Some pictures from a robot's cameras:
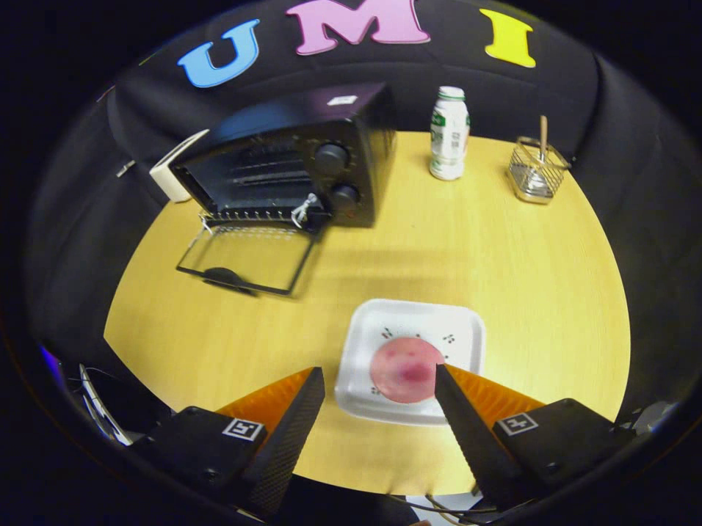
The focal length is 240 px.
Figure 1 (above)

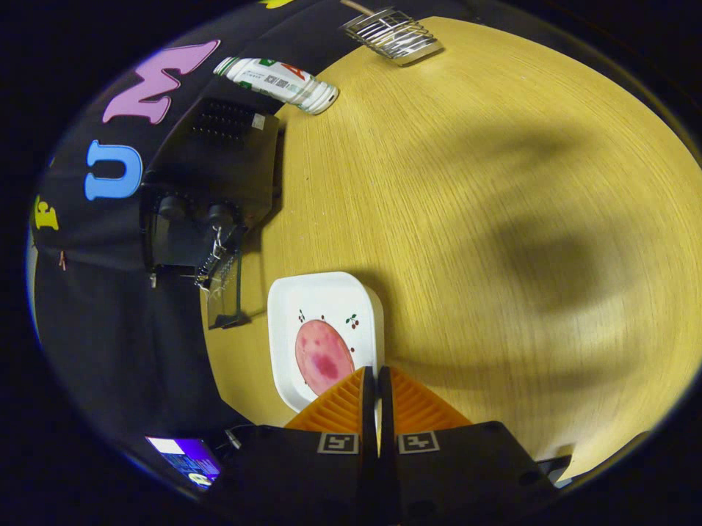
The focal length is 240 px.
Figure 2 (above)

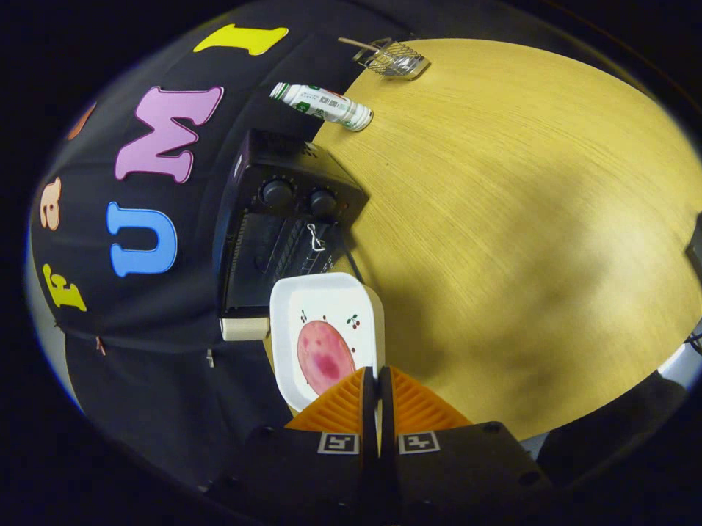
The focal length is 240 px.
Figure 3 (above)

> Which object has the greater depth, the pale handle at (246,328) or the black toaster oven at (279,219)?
The pale handle
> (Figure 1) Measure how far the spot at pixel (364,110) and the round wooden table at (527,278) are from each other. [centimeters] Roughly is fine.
31 centimeters
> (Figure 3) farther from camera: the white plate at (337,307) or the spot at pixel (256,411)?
The spot at pixel (256,411)
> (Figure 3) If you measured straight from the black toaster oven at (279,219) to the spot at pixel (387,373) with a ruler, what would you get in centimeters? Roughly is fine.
28 centimeters
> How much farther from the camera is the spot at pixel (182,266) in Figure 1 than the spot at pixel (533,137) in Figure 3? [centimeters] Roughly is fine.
26 centimeters
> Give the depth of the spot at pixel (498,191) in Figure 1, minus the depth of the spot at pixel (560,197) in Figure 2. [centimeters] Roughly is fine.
25 centimeters
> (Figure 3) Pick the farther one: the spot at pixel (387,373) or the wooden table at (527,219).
The wooden table at (527,219)
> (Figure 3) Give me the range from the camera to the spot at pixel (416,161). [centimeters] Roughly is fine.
29 centimeters
